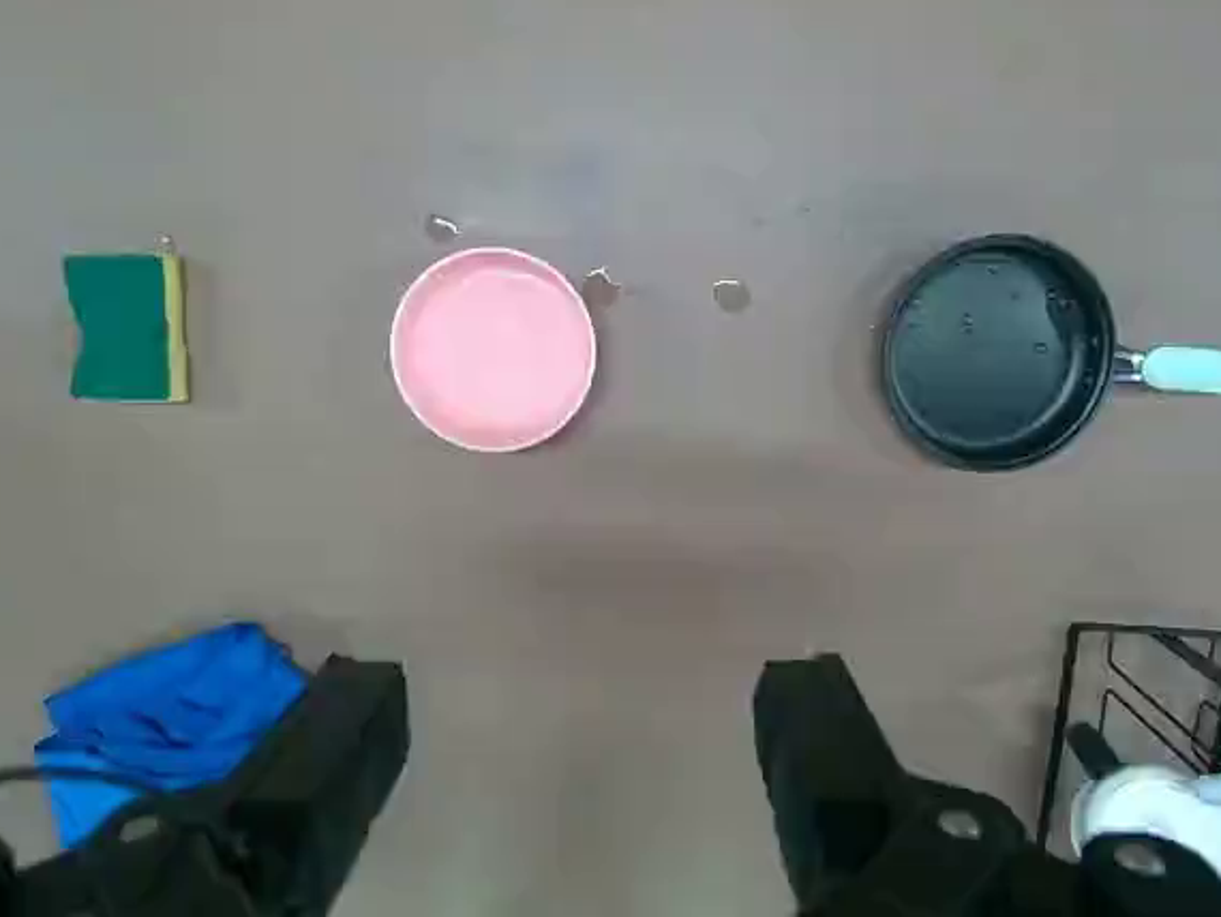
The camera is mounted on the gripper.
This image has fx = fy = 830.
<question>What's the actual width across the sponge at 123,294? A rough figure will do.</question>
<answer>70 mm</answer>
<question>longest dimension the sponge at 123,294
A rough figure will do.</question>
<answer>101 mm</answer>
<question>Please check if the pink bowl at 493,337's width goes beyond 300 mm.</question>
<answer>No</answer>
<question>Estimate the distance from the camera to the pink bowl at 493,337. A rough figure will do.</question>
<answer>574 mm</answer>
